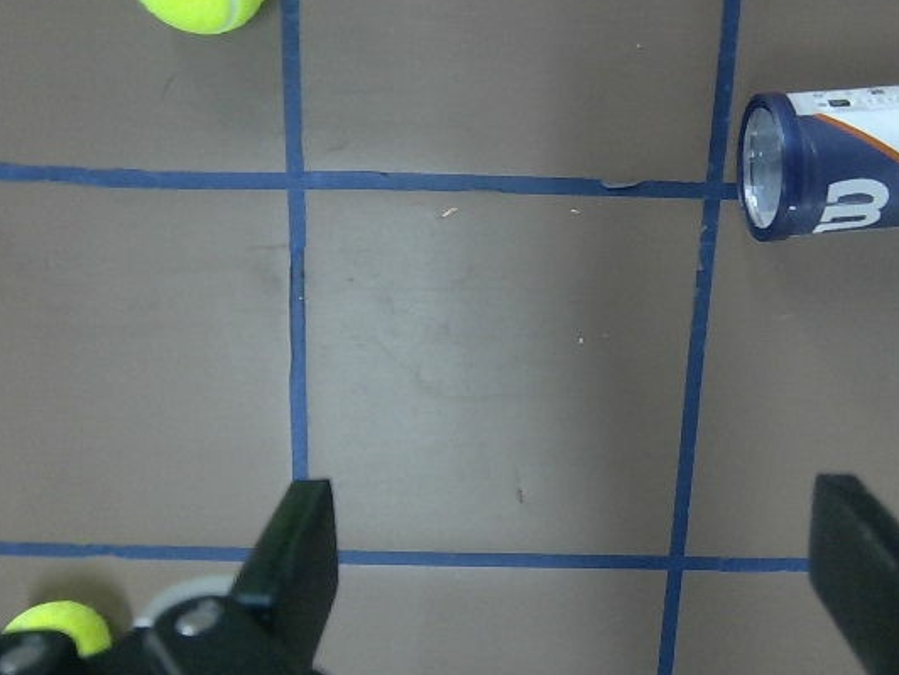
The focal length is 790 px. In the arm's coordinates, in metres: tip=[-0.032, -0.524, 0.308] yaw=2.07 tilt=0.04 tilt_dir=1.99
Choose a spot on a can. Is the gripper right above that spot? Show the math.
Can: at (860, 158)
Spot straight below the gripper: (528, 255)
Gap right in the image ≈ 0.155 m
Gap up in the image ≈ 0.056 m
Image right, in the arm's axes = (cos(yaw), sin(yaw)) = (cos(2.07), sin(2.07)) = (-0.479, 0.878)
Image up, in the arm's axes = (-sin(yaw), cos(yaw)) = (-0.878, -0.479)
Move = gap right × image right + gap up × image up = 0.155 × (-0.479, 0.878) + 0.056 × (-0.878, -0.479) = (-0.123, 0.109) m
New position = tip + move = (-0.032, -0.524) + (-0.123, 0.109) = (-0.155, -0.415) m
Length of the move = √((-0.123)² + 0.109²) = 0.164 m
Lined up (within 0.02 m)? 0.164 ≥ 0.02, so no
